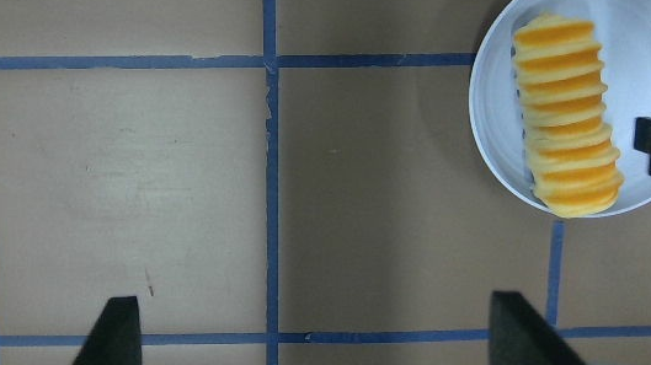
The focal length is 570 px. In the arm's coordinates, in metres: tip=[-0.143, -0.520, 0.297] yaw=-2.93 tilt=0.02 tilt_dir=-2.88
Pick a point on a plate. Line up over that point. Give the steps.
Plate: at (495, 113)
Spot straight below the gripper: (277, 131)
Error right in the picture: about 0.175 m
Error up in the picture: about 0.010 m
Picture right, in the arm's axes = (cos(yaw), sin(yaw)) = (cos(-2.93), sin(-2.93)) = (-0.978, -0.210)
Picture up, in the arm's axes = (-sin(yaw), cos(yaw)) = (0.210, -0.978)
Move = error right * picture right + error up * picture up = 0.175 * (-0.978, -0.210) + 0.010 * (0.210, -0.978) = (-0.169, -0.047) m
Goal = tip + move = (-0.143, -0.520) + (-0.169, -0.047) = (-0.312, -0.567) m
Length of the move = sqrt((-0.169)^2 + (-0.047)^2) = 0.175 m
Lined up before the move (within 0.02 m)? 0.175 >= 0.02, so no
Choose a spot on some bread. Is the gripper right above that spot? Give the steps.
Bread: at (566, 118)
Spot straight below the gripper: (277, 131)
Error right in the picture: about 0.212 m
Error up in the picture: about 0.011 m
Picture right, in the arm's axes = (cos(yaw), sin(yaw)) = (cos(-2.93), sin(-2.93)) = (-0.978, -0.210)
Picture up, in the arm's axes = (-sin(yaw), cos(yaw)) = (0.210, -0.978)
Move = error right * picture right + error up * picture up = 0.212 * (-0.978, -0.210) + 0.011 * (0.210, -0.978) = (-0.205, -0.055) m
Goal = tip + move = (-0.143, -0.520) + (-0.205, -0.055) = (-0.348, -0.575) m
Length of the move = sqrt((-0.205)^2 + (-0.055)^2) = 0.212 m
Lined up (within 0.02 m)? 0.212 >= 0.02, so no
